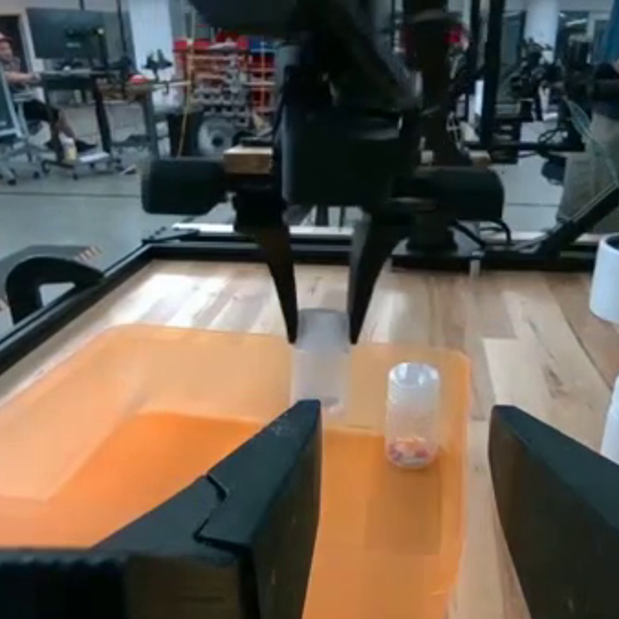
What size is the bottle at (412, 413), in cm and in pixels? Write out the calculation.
Actual span ~ 6.7 cm
Endpoints: (412, 363), (412, 467)
Span in pixels = 467 - 363 = 104 px
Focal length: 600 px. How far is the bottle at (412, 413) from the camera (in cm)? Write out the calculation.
Depth = focal length * actual span / span in pixels = 600 * 6.7 / 104 = 38.7 cm
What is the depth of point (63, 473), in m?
0.370
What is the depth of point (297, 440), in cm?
9.0
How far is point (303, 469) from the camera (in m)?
0.091
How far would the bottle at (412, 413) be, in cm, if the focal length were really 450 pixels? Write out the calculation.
Depth = focal length * actual span / span in pixels = 450 * 6.7 / 104 = 29.0 cm
